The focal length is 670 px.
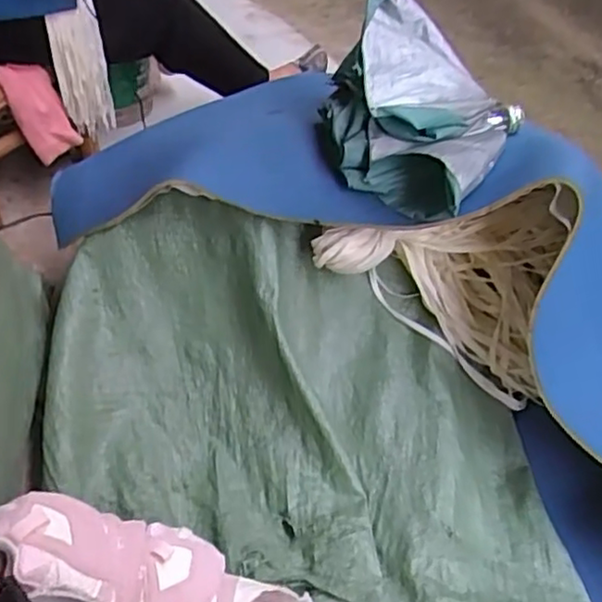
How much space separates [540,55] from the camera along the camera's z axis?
192.5cm

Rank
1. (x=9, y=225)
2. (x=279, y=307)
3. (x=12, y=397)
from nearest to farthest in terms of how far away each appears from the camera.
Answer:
(x=12, y=397)
(x=279, y=307)
(x=9, y=225)

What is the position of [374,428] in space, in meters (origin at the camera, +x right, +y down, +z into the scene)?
(0.093, 0.162, 0.857)

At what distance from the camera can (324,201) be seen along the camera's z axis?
813mm

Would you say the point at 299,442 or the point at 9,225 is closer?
the point at 299,442

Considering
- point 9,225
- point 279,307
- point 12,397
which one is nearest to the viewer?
point 12,397

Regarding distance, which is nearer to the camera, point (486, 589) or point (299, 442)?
point (486, 589)

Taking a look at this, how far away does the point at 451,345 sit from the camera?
2.951 feet

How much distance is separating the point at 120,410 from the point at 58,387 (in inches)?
3.61

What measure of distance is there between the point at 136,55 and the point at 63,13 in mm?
235

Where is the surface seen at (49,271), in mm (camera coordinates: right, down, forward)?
(-409, -47, 1087)

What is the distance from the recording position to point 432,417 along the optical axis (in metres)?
0.86

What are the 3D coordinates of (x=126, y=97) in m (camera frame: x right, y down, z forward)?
(-0.368, -0.429, 1.404)

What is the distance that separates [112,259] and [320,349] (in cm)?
30.2

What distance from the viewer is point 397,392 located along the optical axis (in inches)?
34.31

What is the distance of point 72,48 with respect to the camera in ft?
3.51

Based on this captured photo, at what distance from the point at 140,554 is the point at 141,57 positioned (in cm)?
97.2

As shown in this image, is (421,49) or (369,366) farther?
(369,366)

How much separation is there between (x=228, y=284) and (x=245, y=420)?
17.8 cm

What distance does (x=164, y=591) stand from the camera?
585mm

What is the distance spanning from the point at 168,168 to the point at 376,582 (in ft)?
1.85

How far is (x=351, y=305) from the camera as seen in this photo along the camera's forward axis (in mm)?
907

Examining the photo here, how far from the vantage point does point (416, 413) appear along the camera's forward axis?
2.826ft
